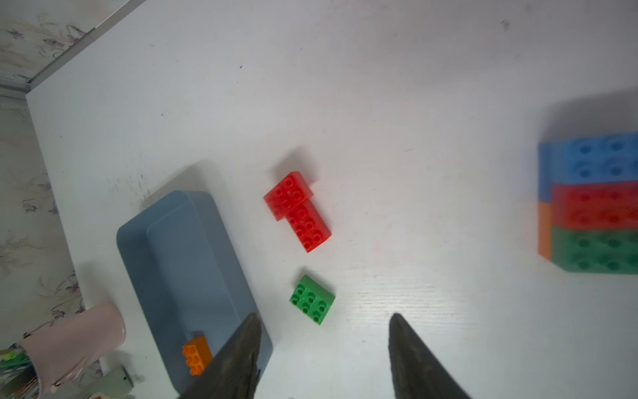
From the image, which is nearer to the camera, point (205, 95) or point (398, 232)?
point (398, 232)

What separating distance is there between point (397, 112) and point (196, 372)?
0.457 meters

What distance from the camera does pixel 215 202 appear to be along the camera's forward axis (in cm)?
33.1

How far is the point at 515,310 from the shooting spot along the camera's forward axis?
22.0cm

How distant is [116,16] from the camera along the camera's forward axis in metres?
0.355

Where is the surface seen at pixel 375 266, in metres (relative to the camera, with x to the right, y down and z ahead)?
(0.064, 0.074, 0.261)

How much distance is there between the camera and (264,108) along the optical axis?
28.6 cm

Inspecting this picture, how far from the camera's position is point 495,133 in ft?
0.683

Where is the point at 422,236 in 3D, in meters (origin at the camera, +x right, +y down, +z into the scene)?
(0.109, 0.039, 0.240)

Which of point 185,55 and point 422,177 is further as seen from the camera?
point 185,55

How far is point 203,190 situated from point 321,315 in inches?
9.32

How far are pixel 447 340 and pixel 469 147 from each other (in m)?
0.194

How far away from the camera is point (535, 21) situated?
191 millimetres

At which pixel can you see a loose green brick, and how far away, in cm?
[313,298], 27.0 cm

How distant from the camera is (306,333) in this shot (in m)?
0.304

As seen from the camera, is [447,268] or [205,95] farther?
[205,95]

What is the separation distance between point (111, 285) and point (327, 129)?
1.696ft

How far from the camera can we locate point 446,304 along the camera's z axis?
241 mm
